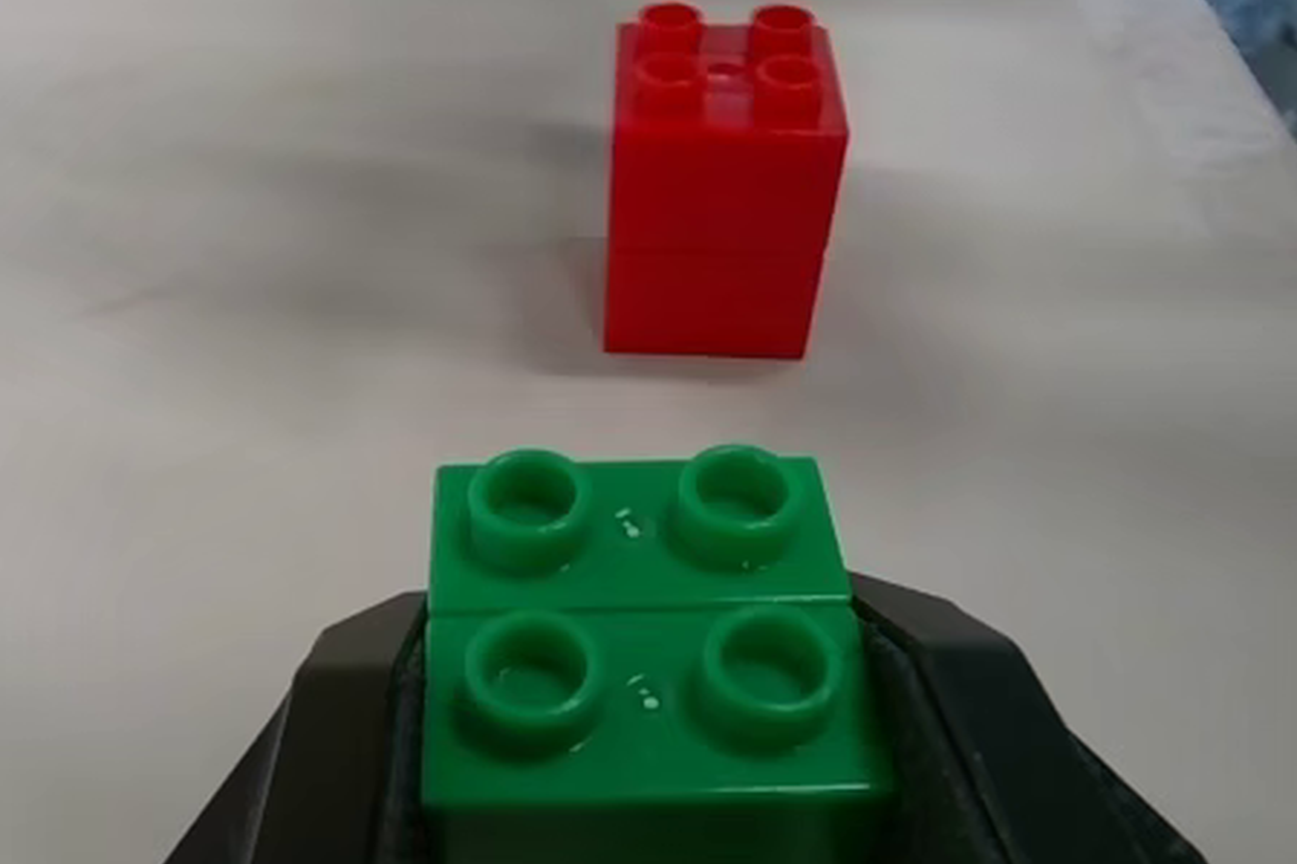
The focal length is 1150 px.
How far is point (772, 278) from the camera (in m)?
0.171
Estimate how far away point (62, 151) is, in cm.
22.8
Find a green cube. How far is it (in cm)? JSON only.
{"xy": [645, 732], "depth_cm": 7.7}
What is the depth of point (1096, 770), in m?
0.066
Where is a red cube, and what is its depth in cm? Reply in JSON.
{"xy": [723, 140], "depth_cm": 15.7}
